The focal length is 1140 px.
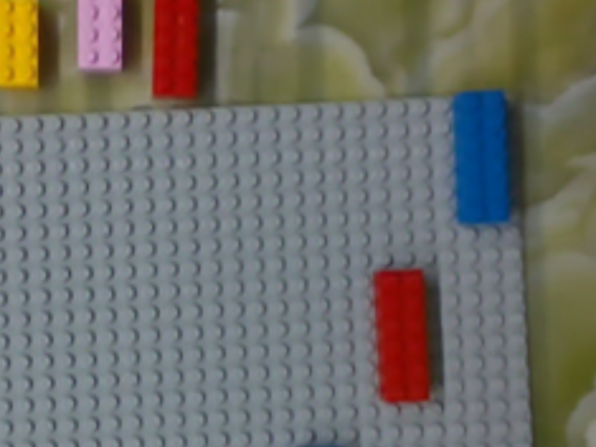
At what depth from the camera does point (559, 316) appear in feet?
1.456

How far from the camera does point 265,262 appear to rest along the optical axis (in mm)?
423

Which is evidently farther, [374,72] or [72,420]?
[374,72]

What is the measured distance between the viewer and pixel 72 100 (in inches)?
16.37

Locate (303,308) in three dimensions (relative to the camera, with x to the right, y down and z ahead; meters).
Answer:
(0.002, 0.031, 0.423)

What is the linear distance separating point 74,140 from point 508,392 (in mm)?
183

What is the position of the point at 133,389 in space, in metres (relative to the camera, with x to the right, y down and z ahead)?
(-0.059, 0.060, 0.411)

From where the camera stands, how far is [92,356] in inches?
16.09

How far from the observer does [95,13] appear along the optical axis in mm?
409

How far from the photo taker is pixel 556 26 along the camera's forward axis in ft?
1.475

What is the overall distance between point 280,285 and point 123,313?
58 millimetres

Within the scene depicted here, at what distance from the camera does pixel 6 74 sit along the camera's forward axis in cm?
40.2

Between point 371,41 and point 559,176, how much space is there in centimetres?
8.5

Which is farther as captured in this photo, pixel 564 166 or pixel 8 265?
pixel 564 166

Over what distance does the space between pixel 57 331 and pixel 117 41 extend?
0.107m

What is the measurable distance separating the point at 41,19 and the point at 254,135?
89 millimetres

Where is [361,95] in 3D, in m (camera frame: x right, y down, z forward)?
(0.023, -0.047, 0.435)

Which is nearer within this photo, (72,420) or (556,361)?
(72,420)

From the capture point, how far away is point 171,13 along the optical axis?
415 mm

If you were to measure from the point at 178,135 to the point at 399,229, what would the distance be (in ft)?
0.289

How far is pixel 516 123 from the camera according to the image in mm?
445
